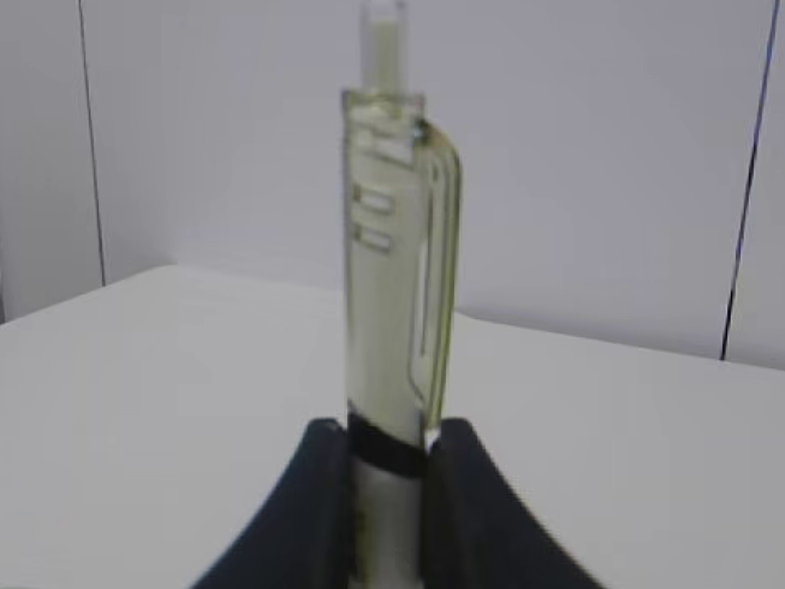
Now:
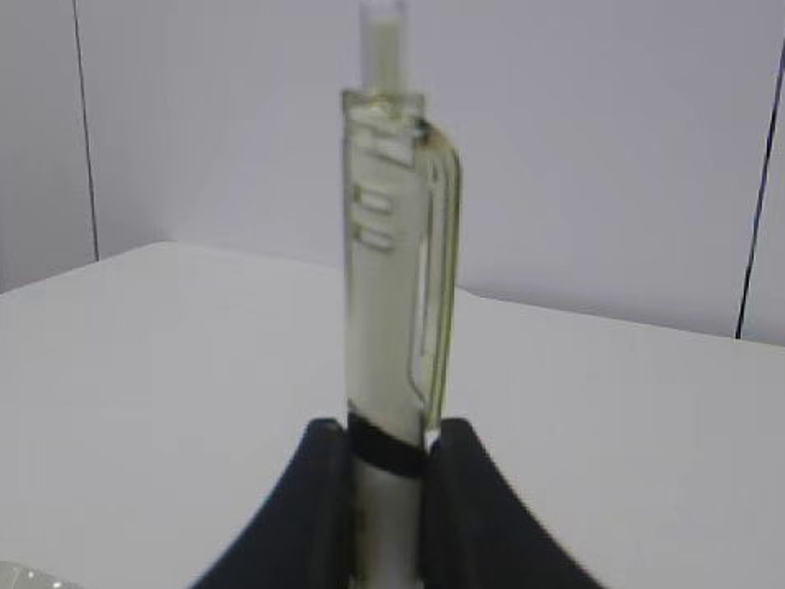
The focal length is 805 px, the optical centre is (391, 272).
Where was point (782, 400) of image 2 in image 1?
[763, 422]
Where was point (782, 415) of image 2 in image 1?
[763, 437]
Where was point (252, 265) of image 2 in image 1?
[254, 289]
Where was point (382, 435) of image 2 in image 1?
moved
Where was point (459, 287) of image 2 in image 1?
[455, 309]
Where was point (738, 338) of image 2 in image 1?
[723, 359]
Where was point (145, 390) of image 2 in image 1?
[153, 416]
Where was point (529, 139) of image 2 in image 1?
[521, 167]
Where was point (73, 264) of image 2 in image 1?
[79, 286]
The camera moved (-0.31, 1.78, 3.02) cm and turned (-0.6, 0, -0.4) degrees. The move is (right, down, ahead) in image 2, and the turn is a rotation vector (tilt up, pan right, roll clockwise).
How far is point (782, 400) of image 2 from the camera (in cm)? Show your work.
Same point in image 1: (763, 422)
Lens distortion: small
With the camera's turn undone = (763, 422) rotated by (0.6, 0, 0.4) degrees = (761, 416)
Disparity in x = 761 − 782 = -21 px
Pixels from centre = 761 − 391 = 370 px
Depth = (focal length × move right − pixels from centre × move ahead) / disparity = (805 × (-0.31) − 370 × 3.02) / (-21) = (-249.55 − 1117.4) / (-21) = -1366.95 / (-21) = 65.1 cm
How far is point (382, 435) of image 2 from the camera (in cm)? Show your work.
Same point in image 1: it moved, so can't triangulate
Estimated depth ≈ 10.8 cm
